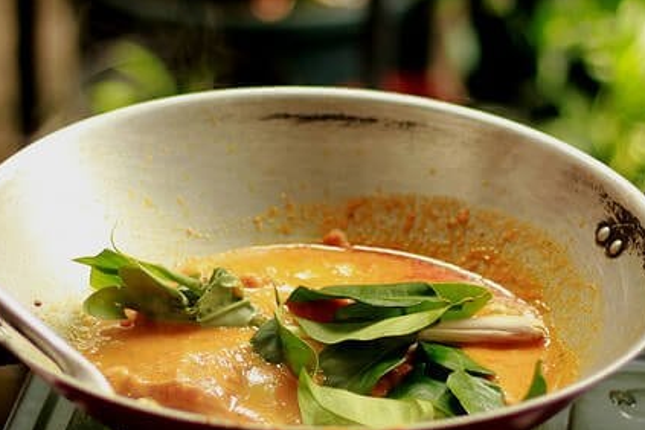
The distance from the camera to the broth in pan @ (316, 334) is 80.1 centimetres.
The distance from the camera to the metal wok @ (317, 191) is 92.4 centimetres.
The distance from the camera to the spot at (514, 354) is 83.8 centimetres.
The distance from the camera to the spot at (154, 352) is 82.3 centimetres.
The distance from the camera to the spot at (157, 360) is 81.5 centimetres.
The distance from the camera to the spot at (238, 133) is 90.1 centimetres.
